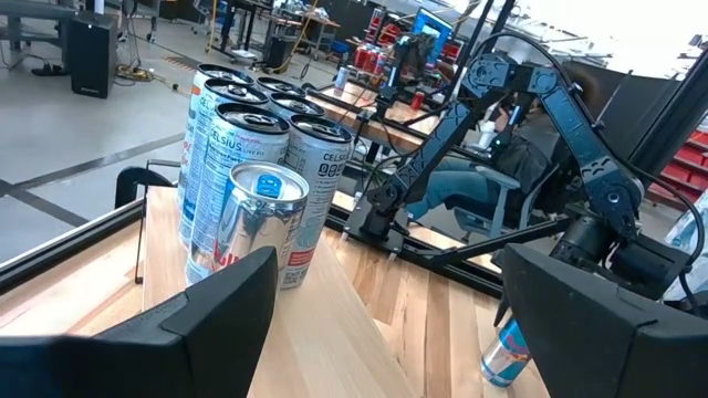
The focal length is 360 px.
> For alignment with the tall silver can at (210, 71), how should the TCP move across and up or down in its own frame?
Left by 14.9 centimetres; up by 5.7 centimetres.
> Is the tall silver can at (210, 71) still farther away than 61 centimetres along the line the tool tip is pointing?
No.
